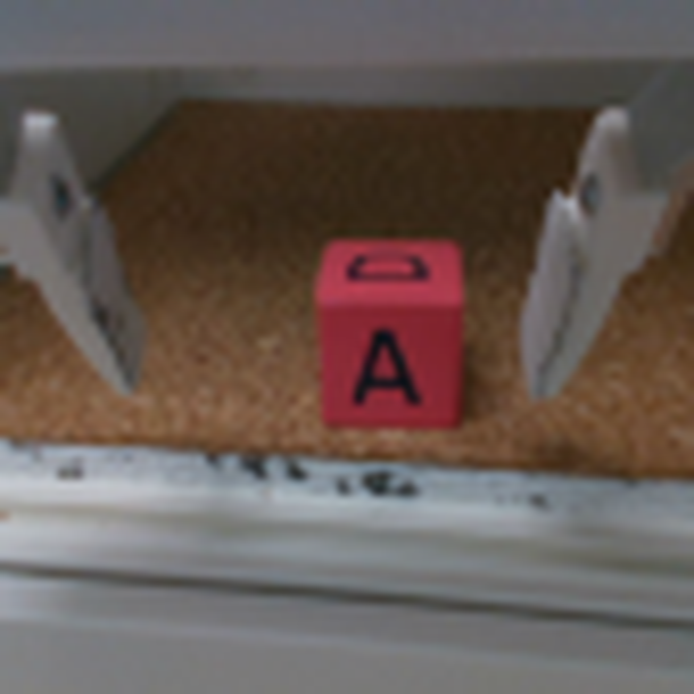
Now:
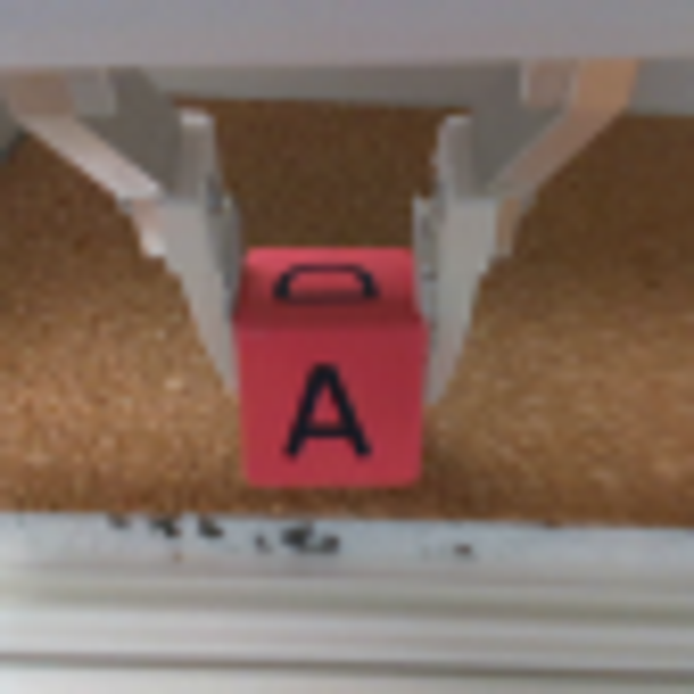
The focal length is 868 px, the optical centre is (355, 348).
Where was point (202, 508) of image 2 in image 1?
[288, 450]
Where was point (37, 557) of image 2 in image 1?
[141, 489]
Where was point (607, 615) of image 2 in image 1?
[678, 565]
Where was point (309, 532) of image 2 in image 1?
[387, 477]
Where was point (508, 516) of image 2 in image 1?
[580, 466]
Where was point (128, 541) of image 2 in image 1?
[221, 478]
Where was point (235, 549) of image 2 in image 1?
[318, 489]
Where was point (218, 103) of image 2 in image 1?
[326, 106]
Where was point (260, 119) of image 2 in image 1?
[364, 120]
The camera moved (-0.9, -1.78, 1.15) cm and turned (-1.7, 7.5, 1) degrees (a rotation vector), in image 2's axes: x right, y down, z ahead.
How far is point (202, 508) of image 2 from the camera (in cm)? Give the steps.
Match in image 1: (288, 450)
Lens distortion: small
Corrected for the turn = (288, 450) rotated by (1.7, -7.5, -1) degrees = (174, 428)
Disparity in y = 428 - 508 = -80 px
Pixels from centre = 428 - 348 = 80 px
Depth = (focal length * move down - pixels from centre * move ahead) / disparity = (868 * (-1.78) - 80 * 1.15) / (-80) = (-1545.04 - 92) / (-80) = -1637.04 / (-80) = 20.5 cm
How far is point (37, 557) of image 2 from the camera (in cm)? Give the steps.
Match in image 1: (141, 489)
Lens distortion: small
Corrected for the turn = (141, 489) rotated by (1.7, -7.5, -1) degrees = (19, 473)
Disparity in y = 473 - 557 = -84 px
Pixels from centre = 473 - 348 = 125 px
Depth = (focal length * move down - pixels from centre * move ahead) / disparity = (868 * (-1.78) - 125 * 1.15) / (-84) = (-1545.04 - 143.75) / (-84) = -1688.79 / (-84) = 20.1 cm
